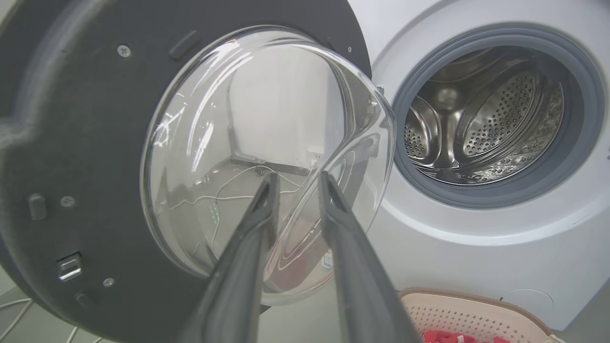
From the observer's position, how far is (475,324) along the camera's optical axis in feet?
1.61

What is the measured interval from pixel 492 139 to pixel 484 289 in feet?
1.54

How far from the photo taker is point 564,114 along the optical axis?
37.9cm

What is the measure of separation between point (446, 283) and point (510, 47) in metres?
0.52

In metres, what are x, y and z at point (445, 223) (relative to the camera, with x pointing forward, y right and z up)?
(0.520, 0.316, -0.130)

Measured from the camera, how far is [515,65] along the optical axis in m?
0.64

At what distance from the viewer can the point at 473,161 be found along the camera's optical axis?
0.79 m

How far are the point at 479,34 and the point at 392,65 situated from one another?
5.59 inches

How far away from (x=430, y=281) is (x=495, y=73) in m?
0.62

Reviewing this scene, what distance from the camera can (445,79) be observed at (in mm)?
714

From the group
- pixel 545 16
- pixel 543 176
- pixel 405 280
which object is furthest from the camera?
pixel 405 280

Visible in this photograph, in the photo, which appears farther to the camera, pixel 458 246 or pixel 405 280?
pixel 405 280

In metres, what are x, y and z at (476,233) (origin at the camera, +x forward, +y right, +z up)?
(0.500, 0.375, -0.147)

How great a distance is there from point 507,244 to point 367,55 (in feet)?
1.58

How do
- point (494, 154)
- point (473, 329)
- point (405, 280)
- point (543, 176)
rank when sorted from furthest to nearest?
point (494, 154)
point (405, 280)
point (473, 329)
point (543, 176)

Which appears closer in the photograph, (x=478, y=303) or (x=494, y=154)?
(x=478, y=303)

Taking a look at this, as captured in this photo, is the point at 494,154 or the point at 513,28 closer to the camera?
the point at 513,28

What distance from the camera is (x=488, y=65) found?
0.66 m

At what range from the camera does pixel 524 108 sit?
26.52 inches

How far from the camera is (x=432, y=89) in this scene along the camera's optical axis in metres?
0.74

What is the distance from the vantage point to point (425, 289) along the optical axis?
0.50 metres

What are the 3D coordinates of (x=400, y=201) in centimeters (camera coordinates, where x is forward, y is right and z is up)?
(53.9, 22.2, -8.2)

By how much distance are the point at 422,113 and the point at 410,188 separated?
1.261ft
